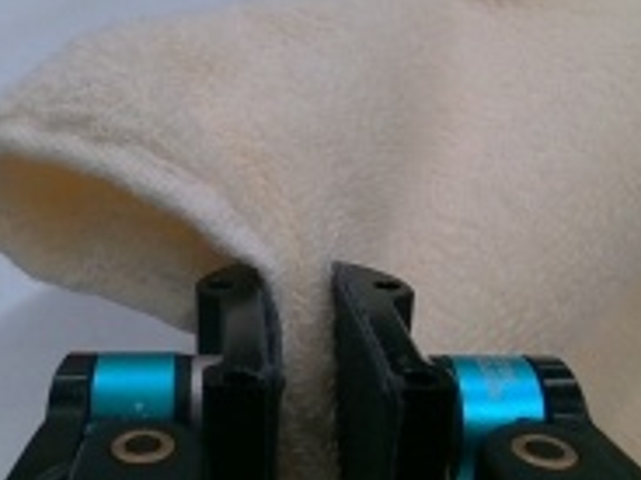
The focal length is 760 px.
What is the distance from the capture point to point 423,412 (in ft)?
0.26

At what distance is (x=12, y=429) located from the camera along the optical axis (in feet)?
0.61

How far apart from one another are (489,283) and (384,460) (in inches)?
3.09

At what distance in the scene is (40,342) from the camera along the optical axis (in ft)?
0.68

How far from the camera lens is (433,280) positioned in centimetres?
14.9

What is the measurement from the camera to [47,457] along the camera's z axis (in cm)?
7.2

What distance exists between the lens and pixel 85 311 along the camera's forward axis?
21.6 centimetres

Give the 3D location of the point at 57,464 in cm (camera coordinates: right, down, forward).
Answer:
(-2.6, 2.2, 7.2)

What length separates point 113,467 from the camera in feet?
0.21

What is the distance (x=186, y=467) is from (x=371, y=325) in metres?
0.03

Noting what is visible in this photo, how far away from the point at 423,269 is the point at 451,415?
71 millimetres

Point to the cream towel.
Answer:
(531, 137)

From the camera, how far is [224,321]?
0.295 ft

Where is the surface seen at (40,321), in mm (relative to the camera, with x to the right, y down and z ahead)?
(-82, 24, 211)
